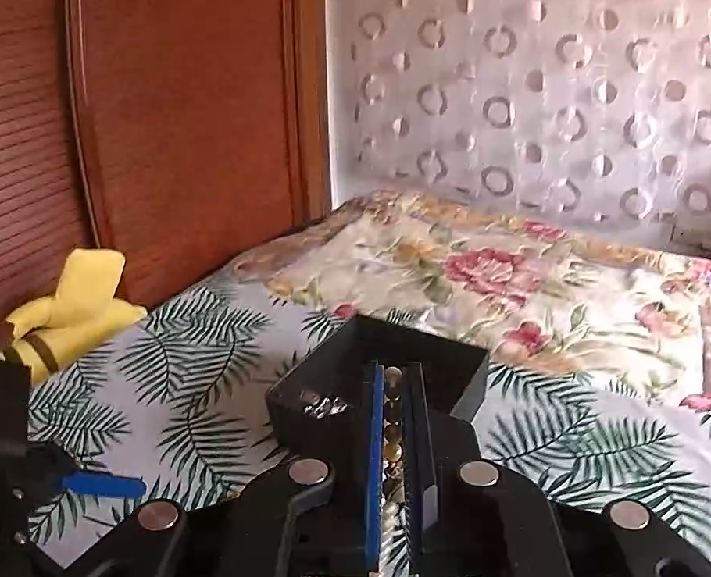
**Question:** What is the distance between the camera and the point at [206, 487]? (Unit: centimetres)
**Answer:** 33.4 centimetres

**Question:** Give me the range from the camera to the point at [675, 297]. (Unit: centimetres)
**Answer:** 103.2 centimetres

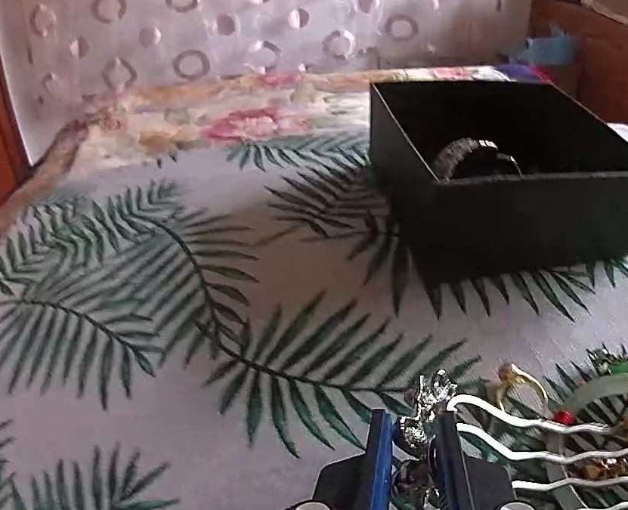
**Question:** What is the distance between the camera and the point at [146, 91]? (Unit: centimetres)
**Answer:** 130.2 centimetres

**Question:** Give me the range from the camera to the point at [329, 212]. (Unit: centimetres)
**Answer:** 26.6 centimetres

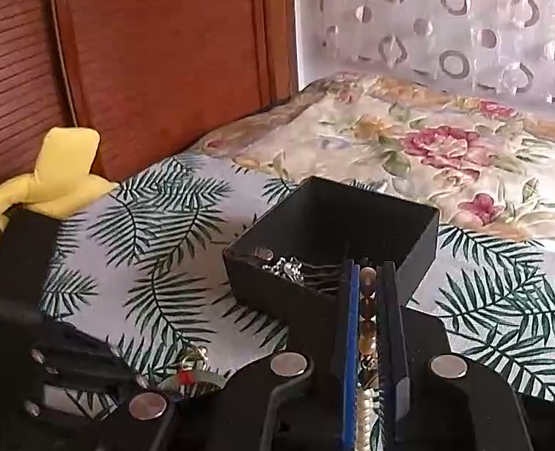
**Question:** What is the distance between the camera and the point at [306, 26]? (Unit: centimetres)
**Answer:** 233.7 centimetres

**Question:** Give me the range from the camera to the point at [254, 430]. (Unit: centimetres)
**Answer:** 6.9 centimetres

